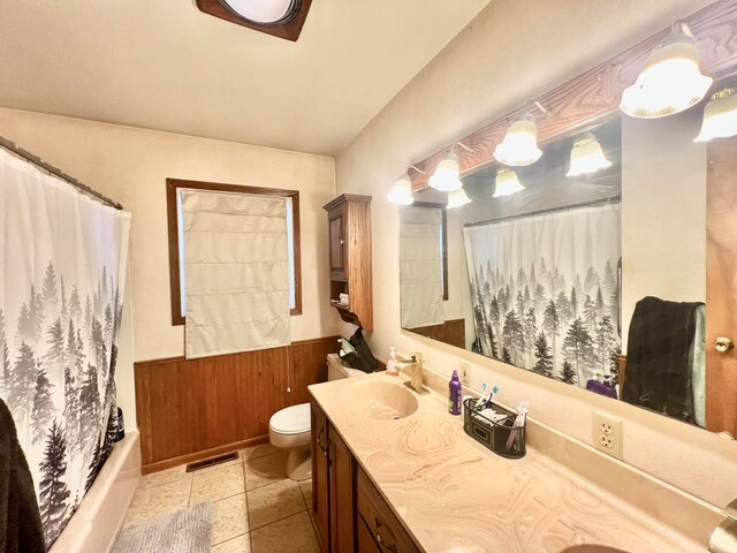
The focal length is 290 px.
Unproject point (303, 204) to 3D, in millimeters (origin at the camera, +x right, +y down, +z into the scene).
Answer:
(-568, -629, 2572)

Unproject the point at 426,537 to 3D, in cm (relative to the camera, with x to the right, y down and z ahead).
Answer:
(13, 59, 67)

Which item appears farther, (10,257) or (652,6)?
(10,257)

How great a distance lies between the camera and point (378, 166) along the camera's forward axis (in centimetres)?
196

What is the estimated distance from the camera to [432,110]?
1464mm

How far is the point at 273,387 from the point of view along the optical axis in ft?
8.10

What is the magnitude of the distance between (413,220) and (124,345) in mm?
2130

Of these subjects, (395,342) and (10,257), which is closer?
(10,257)

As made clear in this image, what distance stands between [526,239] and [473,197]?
312 mm

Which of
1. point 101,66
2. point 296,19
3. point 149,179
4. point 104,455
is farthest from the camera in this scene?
point 149,179

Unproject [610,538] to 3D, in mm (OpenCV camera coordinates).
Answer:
(543, 586, 659)

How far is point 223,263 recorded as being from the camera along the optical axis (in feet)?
7.55

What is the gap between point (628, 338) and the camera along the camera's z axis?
77 cm

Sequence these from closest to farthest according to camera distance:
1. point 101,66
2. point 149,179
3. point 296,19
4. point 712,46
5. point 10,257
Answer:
1. point 712,46
2. point 10,257
3. point 296,19
4. point 101,66
5. point 149,179

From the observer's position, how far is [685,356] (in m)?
0.67

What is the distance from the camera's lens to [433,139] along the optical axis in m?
1.46

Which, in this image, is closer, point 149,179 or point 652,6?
point 652,6

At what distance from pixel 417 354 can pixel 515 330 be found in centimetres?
57

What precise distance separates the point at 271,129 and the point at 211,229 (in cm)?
88

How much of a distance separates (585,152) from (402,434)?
1087 mm

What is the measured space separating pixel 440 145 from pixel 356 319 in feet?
4.16

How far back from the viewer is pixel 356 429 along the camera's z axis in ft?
3.68

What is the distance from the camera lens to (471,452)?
97 cm
